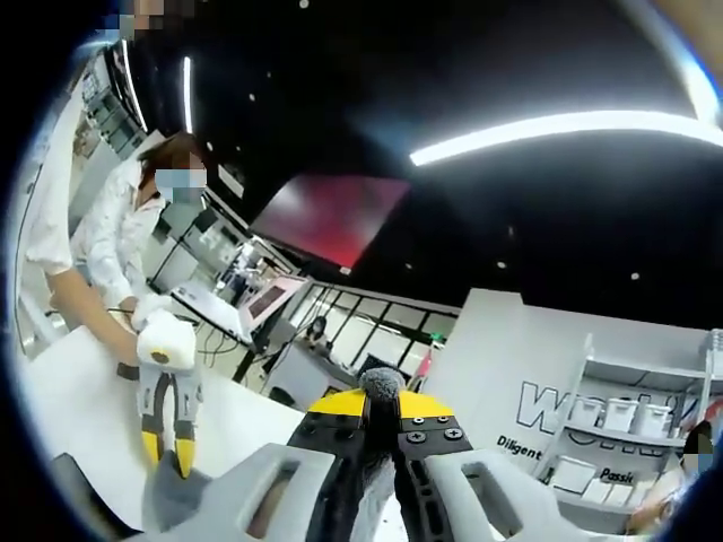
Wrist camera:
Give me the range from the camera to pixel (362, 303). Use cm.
567

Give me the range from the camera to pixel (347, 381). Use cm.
239

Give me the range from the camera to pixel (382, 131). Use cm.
207

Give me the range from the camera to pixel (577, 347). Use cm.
191

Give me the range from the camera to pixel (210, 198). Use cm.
527

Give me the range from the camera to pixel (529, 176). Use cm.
164

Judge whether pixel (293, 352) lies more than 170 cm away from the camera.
yes

